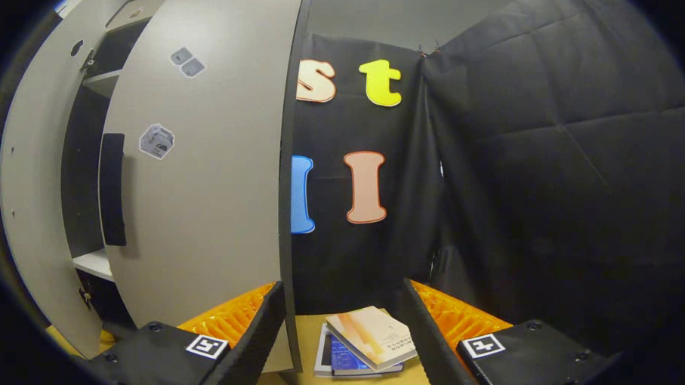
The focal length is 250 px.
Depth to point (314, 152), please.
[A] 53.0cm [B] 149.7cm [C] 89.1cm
[C]
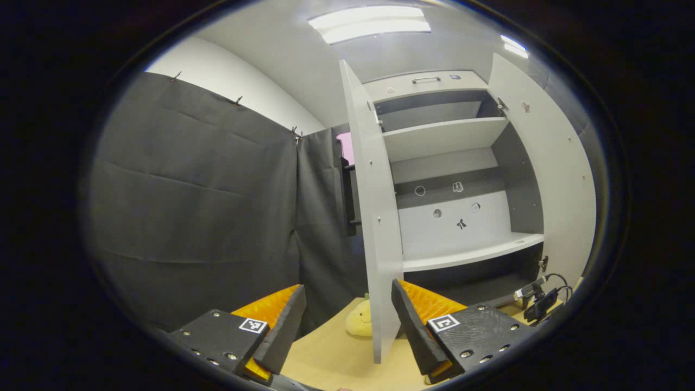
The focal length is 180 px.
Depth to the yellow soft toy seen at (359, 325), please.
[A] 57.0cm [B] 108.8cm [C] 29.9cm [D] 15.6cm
[A]
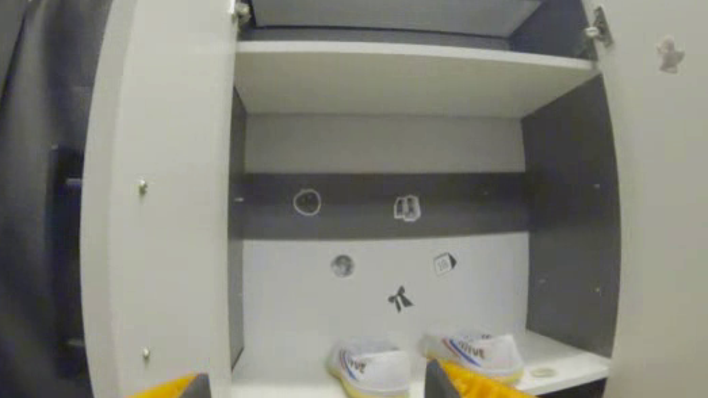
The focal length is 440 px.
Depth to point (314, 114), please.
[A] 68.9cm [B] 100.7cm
[A]
